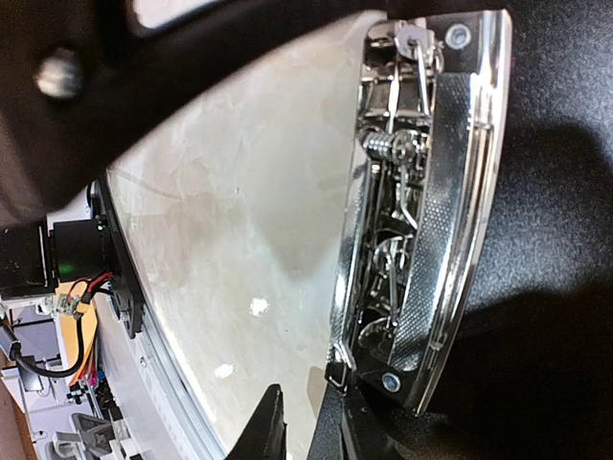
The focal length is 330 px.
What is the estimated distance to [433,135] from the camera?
0.069m

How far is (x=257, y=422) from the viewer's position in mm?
70

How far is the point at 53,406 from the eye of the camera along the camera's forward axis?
2450 millimetres

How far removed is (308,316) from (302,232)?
0.028 meters

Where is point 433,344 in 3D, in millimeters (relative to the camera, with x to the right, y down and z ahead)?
(31, 28, 73)

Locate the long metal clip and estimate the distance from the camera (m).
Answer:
[412,221], 0.075 m

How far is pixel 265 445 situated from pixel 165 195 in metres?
0.163

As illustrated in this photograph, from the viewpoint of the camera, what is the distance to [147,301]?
0.240 m

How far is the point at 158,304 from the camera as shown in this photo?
217 millimetres

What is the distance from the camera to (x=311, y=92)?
96 mm

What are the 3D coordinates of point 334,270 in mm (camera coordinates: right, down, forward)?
(8, 12, 95)

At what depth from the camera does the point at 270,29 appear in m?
0.046

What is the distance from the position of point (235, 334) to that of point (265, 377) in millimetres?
25

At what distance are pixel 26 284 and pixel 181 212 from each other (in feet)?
0.638

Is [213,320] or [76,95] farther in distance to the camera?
[213,320]

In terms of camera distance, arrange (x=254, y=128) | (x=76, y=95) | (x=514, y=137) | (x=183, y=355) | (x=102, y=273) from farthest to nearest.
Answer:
1. (x=102, y=273)
2. (x=183, y=355)
3. (x=254, y=128)
4. (x=514, y=137)
5. (x=76, y=95)

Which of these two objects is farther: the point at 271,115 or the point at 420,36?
the point at 271,115

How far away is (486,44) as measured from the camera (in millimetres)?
56
